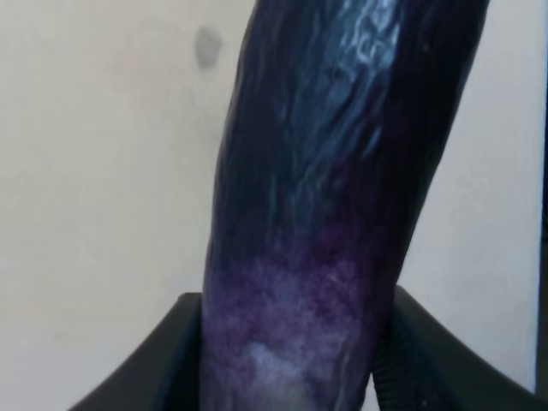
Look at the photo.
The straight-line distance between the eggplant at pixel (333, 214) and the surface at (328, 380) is 30 mm.
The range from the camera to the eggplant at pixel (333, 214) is 80 mm.
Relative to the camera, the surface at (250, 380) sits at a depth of 89 mm.
